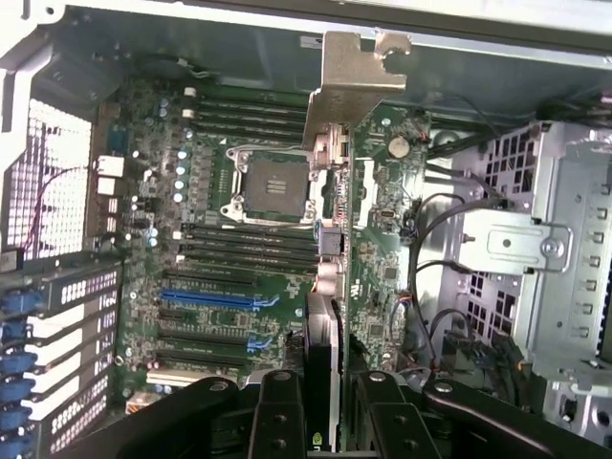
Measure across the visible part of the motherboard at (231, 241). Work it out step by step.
Real size ≈ 28.7 cm
Opposite edges: (111, 237), (404, 247)
Apparent size = √((404 − 111)² + (247 − 237)²) = 293 px
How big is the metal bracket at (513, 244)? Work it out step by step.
Real size ≈ 8.7 cm
Opposite edges: (463, 237), (570, 252)
Apparent size = √((570 − 463)² + (252 − 237)²) = 108 px
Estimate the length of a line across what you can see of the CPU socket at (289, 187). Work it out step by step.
Real size ≈ 8.6 cm
Opposite edges: (233, 182), (321, 190)
Apparent size = √((321 − 233)² + (190 − 182)²) = 88 px
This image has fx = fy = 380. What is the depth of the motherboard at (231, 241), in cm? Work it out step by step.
Depth = focal length × real size / apparent size = 380 × 28.7 / 293 = 37.2 cm
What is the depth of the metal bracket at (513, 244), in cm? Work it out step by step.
Depth = focal length × real size / apparent size = 380 × 8.7 / 108 = 30.6 cm
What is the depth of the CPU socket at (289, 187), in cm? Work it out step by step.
Depth = focal length × real size / apparent size = 380 × 8.6 / 88 = 37.1 cm
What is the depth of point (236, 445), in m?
0.097
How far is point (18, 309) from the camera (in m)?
0.251
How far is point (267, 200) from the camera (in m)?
0.367
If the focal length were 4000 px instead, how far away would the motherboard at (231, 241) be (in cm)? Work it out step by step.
Depth = focal length × real size / apparent size = 4000 × 28.7 / 293 = 391.8 cm
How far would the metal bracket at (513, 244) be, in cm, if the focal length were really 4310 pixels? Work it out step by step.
Depth = focal length × real size / apparent size = 4310 × 8.7 / 108 = 347.2 cm
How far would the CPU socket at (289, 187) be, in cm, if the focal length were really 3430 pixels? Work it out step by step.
Depth = focal length × real size / apparent size = 3430 × 8.6 / 88 = 335.2 cm
